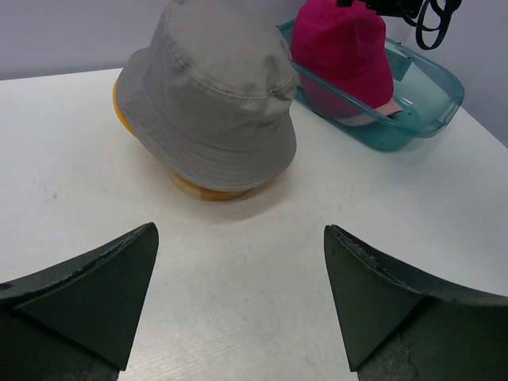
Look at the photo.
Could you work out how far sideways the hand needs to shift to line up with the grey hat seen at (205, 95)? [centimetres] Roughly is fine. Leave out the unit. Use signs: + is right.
-4

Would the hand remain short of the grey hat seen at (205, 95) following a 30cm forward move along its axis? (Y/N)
N

